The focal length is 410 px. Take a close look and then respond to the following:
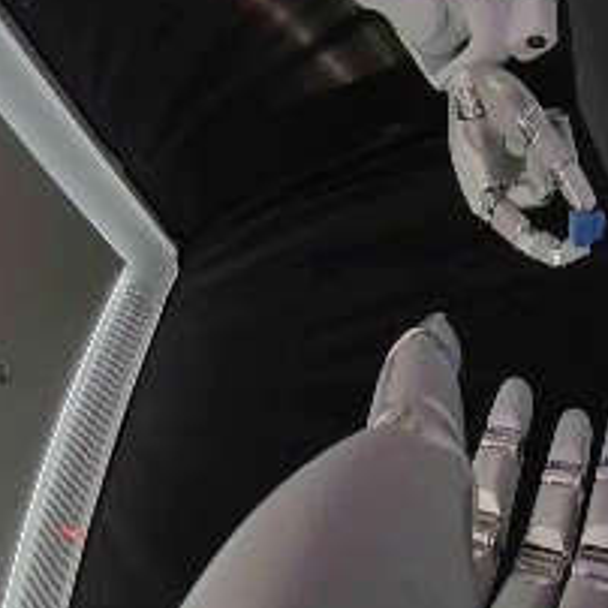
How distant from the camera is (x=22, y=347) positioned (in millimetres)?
1174

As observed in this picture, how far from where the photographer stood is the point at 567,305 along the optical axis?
62.0cm

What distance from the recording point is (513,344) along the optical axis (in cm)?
64.5

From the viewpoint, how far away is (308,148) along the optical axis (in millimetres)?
1417

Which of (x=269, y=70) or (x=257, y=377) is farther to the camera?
(x=269, y=70)

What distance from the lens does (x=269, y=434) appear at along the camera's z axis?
0.89 m

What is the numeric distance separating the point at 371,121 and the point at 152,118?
0.82 meters

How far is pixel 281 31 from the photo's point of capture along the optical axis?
1194 mm

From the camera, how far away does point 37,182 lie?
1332mm

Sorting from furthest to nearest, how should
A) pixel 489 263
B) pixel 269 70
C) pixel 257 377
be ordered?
1. pixel 269 70
2. pixel 257 377
3. pixel 489 263

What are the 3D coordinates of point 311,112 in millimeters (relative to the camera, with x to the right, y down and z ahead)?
(13, -511, 1332)

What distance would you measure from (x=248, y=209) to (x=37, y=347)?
2.846ft

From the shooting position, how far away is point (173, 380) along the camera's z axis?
4.220 ft

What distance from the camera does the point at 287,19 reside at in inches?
45.85

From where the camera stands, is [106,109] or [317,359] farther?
[106,109]

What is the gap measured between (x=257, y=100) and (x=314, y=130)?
21.0cm

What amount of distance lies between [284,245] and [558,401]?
3.064ft

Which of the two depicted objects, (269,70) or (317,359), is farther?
(269,70)

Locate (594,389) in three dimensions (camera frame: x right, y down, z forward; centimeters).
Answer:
(44.2, 8.9, 51.0)

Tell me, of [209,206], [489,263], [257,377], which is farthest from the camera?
[209,206]

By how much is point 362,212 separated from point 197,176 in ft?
2.55

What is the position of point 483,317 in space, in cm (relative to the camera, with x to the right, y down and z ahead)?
(33.3, 1.2, 71.4)

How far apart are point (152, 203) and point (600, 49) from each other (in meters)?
1.71
